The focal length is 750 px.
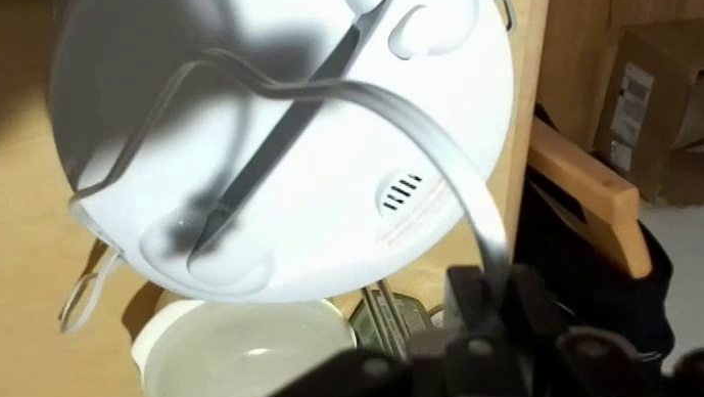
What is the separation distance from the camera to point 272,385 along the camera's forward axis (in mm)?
687

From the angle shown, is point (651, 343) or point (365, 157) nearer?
point (365, 157)

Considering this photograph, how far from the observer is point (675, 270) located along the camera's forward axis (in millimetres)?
1483

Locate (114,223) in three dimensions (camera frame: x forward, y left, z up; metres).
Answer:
(0.424, 0.134, -0.014)

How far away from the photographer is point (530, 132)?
2.776 feet

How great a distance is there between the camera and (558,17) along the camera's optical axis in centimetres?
162.1

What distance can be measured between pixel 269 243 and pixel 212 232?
0.04 metres

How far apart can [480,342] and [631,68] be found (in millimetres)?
1683

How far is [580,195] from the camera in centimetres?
78.1

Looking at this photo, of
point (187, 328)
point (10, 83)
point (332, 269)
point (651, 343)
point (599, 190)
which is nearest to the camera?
point (332, 269)

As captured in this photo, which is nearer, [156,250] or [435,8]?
[435,8]

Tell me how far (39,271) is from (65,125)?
15.49 inches

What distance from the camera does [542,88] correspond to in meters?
1.71

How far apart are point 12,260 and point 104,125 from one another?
39.3cm

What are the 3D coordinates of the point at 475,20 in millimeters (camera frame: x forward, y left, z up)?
(416, -68, 97)

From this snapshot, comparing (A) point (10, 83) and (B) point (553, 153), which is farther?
(B) point (553, 153)

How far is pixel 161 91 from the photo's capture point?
1.249 feet

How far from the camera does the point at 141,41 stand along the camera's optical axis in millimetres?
369

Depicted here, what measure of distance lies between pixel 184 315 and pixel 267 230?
0.27m

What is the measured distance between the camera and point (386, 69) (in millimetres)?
395

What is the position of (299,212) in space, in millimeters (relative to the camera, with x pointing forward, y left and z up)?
(448, 31, -9)

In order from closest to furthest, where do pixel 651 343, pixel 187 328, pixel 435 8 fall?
1. pixel 435 8
2. pixel 187 328
3. pixel 651 343

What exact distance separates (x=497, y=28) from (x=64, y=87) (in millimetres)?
234
